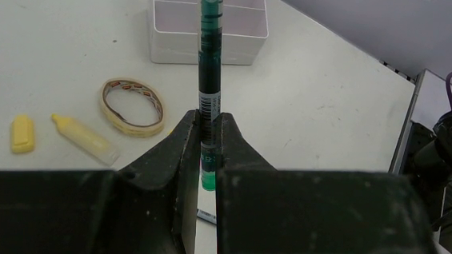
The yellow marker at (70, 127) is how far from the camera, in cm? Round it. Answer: 40 centimeters
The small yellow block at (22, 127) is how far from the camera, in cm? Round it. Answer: 38 centimeters
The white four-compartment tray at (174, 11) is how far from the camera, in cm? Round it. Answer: 50 centimeters
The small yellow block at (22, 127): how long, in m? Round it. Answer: 0.05 meters
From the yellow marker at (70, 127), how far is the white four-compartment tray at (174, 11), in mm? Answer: 229 millimeters
